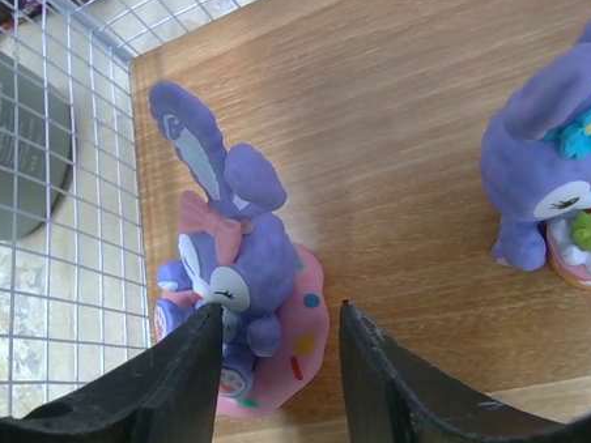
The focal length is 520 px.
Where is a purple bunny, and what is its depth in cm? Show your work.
Location: (238, 258)
Edge pixels: (221, 135), (233, 396)
Span in the image = sqrt((233 - 221)^2 + (396 - 135)^2) = 261 px
Physical span ≈ 7.7 cm
Distance = focal length * physical span / span in the image = 520 * 7.7 / 261 = 15.3 cm
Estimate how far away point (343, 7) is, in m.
0.198
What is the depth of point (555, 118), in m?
0.078
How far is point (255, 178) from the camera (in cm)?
13.5
